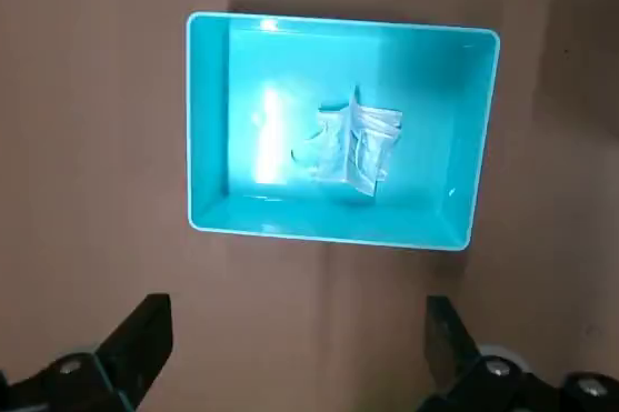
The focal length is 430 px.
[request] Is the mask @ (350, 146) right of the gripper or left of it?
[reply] right
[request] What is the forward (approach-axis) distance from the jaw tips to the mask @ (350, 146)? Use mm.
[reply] 416
